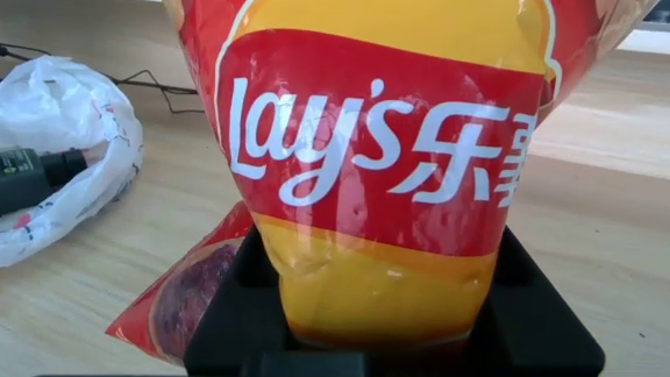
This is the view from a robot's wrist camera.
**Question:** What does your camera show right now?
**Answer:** A shiny red and yellow Lay's bag fills the middle of the view in front of a dark gripper, with a red package and a white plastic bag lying on a pale wooden surface behind it.

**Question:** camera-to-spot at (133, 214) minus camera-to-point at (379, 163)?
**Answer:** 30.3 cm

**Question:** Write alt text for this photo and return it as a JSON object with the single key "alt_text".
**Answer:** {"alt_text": "A red and yellow Lay's bag close to the camera above a light wooden surface, with another red package and a white plastic bag behind it."}

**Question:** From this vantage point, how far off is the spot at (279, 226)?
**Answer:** 6.7 cm

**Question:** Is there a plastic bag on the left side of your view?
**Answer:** Yes, a white one.

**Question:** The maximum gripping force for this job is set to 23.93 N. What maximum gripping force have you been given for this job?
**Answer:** 23.93 N

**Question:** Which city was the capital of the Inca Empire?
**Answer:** The capital of the Inca Empire was Cusco.

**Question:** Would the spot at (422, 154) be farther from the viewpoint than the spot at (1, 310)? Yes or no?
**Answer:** No

